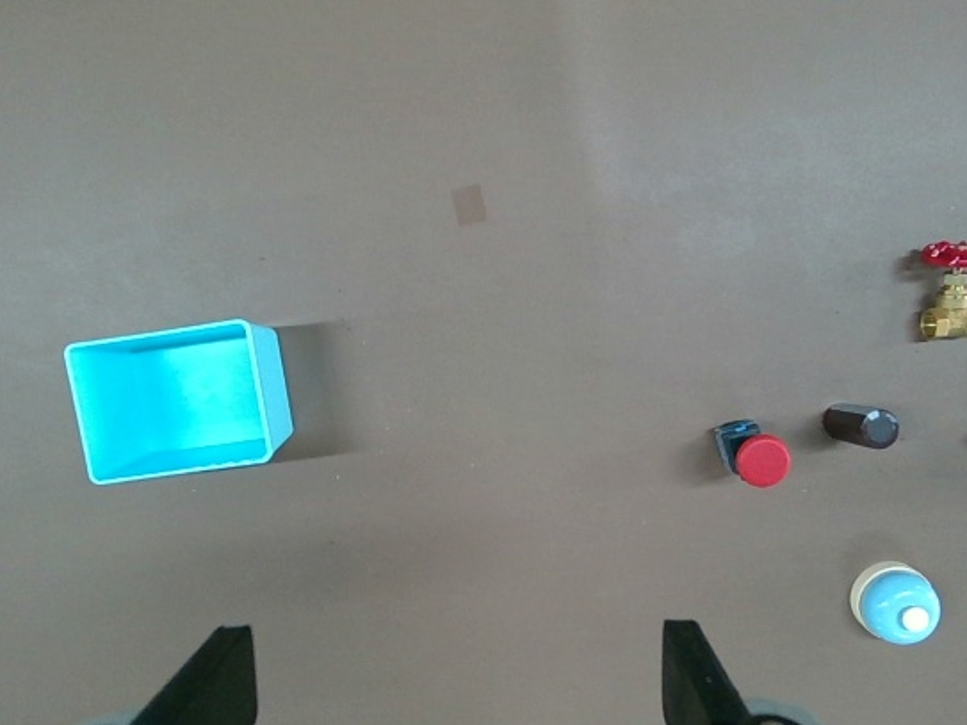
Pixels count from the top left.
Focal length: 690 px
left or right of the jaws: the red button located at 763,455 Easy: right.
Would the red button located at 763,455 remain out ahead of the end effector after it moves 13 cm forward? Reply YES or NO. YES
